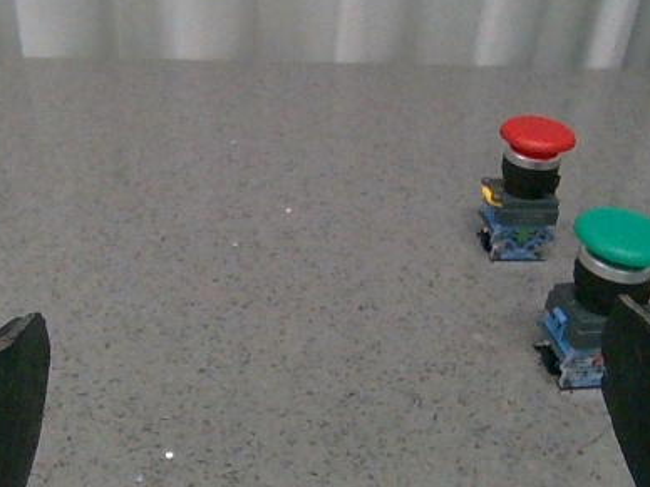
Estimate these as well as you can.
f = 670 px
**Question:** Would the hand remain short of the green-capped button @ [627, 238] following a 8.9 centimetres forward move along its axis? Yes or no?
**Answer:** yes

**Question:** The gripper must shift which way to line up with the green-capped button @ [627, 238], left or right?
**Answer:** right

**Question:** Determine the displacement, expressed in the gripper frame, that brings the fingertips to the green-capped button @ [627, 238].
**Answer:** right 14.6 centimetres; down 8.5 centimetres; forward 14.9 centimetres

